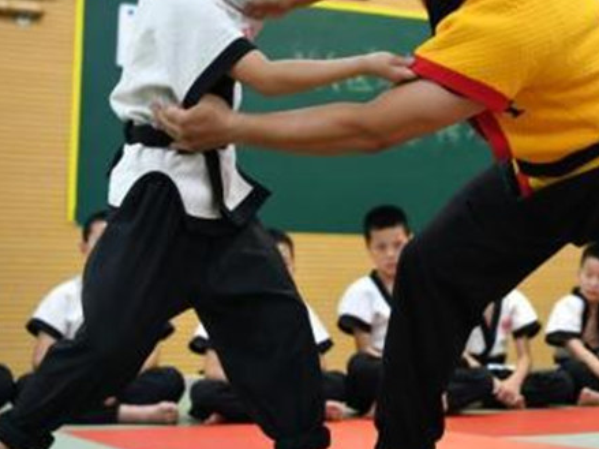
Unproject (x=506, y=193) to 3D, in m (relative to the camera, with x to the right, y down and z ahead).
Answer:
(0.44, -0.07, 2.35)

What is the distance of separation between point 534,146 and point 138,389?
2726mm

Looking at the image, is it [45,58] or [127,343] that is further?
[45,58]

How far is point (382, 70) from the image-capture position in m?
2.06

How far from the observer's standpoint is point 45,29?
18.9ft

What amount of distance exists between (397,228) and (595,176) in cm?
255

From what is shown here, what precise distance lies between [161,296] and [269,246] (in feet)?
0.90

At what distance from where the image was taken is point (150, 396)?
456 cm

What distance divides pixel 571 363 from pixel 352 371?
129 cm

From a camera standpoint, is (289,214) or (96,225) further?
(289,214)

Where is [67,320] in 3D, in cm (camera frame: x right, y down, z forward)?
(-96, 39, 468)

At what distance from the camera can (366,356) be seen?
460 cm

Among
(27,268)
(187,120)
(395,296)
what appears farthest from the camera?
(27,268)

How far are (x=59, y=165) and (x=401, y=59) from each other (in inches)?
155

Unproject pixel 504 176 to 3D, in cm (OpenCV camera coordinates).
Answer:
(44, -10, 237)

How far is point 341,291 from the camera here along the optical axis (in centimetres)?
627

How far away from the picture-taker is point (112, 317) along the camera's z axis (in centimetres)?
214

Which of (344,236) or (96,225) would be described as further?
(344,236)

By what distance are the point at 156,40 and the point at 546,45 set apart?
76 centimetres

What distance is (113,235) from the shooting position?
220 centimetres

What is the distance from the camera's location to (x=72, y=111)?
227 inches

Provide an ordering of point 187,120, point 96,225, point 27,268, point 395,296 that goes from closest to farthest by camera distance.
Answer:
point 187,120 → point 395,296 → point 96,225 → point 27,268

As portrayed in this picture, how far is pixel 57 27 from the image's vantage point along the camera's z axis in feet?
19.0
